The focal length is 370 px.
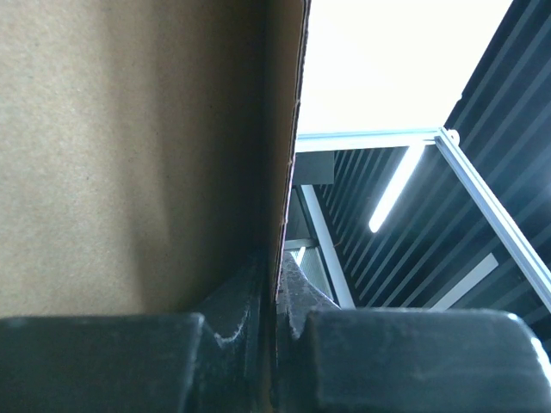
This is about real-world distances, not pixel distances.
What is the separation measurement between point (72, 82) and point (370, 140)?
2.936ft

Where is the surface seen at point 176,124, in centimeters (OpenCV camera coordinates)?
(-3.5, -2.9, 13.0)

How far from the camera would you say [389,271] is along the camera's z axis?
3.637 meters

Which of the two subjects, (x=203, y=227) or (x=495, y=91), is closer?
(x=203, y=227)

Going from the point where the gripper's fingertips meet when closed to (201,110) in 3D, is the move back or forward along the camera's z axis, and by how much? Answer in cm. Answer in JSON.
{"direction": "back", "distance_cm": 1.8}

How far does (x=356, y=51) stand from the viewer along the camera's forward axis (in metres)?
0.745

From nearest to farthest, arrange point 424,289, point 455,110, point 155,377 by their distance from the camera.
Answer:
point 155,377 < point 455,110 < point 424,289

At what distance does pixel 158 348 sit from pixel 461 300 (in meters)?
3.046

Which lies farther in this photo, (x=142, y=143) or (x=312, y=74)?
(x=312, y=74)

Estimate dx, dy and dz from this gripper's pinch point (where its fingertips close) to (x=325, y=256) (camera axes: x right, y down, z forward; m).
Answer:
(0.587, 0.575, 4.247)

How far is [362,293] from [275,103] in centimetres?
425.1

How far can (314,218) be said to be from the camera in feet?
15.121

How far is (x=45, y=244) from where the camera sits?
0.121 meters

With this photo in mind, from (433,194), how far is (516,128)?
0.882m

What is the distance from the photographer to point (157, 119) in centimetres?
12.8

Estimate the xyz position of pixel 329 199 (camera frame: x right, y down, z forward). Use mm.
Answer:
(647, -88, 4491)

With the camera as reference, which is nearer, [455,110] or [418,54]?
[418,54]

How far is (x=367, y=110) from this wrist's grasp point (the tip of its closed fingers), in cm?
80.4

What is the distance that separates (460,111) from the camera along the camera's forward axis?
2.485 meters

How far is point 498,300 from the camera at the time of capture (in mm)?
2383

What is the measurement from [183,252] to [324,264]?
14.432ft

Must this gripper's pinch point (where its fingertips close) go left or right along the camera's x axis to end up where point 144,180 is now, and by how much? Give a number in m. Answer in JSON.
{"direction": "left", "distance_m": 0.044}

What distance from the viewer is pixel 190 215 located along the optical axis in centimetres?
13.9

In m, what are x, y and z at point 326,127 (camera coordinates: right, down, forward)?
(0.123, -0.189, 0.897)

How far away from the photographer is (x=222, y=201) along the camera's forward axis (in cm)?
14.1

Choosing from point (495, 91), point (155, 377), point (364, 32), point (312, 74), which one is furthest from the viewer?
point (495, 91)

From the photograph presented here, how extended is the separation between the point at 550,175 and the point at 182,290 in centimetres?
232.8
